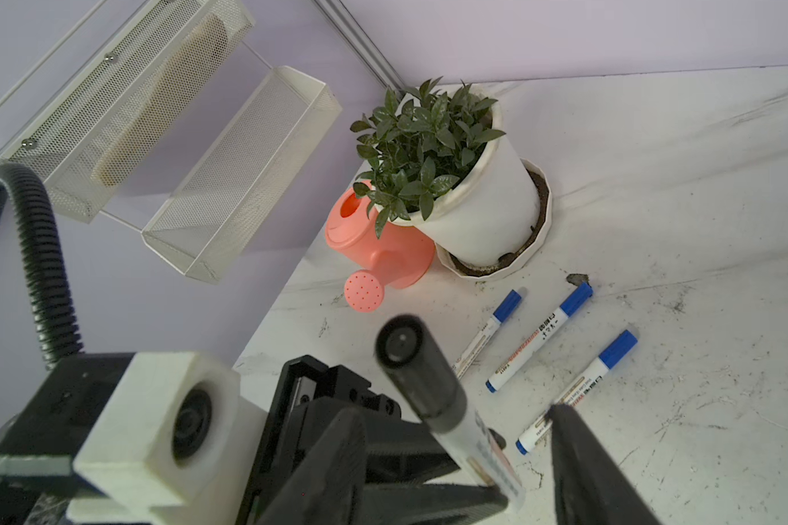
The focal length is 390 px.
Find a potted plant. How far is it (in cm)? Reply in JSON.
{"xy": [448, 177], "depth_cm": 32.4}
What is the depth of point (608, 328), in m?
0.356
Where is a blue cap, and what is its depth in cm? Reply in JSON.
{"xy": [624, 343], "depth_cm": 33.1}
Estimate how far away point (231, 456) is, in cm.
14.9
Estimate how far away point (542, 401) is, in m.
0.357
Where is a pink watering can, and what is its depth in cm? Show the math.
Position in the image: (395, 260)
Edge pixels: (324, 232), (410, 284)
Size in pixels = √((410 − 324)² + (284 − 232)²) = 100 px
True size ≈ 12.6 cm
Depth = focal length × true size / size in pixels = 390 × 12.6 / 100 = 49.1 cm
